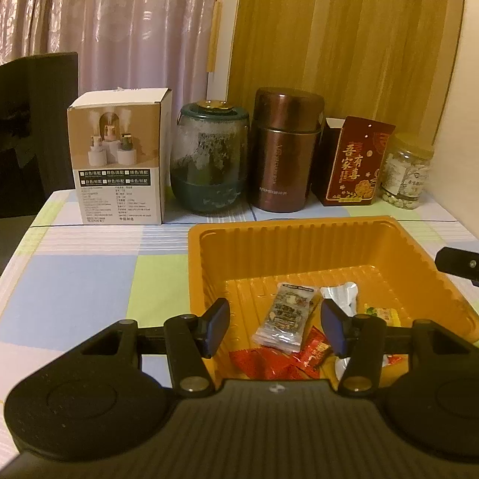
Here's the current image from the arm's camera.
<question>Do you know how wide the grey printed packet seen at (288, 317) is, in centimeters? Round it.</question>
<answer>4</answer>
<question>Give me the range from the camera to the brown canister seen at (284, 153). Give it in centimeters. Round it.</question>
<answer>42</answer>
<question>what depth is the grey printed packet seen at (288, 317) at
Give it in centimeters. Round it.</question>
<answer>27</answer>
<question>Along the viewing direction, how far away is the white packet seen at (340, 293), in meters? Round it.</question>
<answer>0.29</answer>
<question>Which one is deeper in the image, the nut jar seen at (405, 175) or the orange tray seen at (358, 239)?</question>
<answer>nut jar</answer>
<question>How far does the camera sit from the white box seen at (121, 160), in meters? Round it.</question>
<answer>0.32</answer>
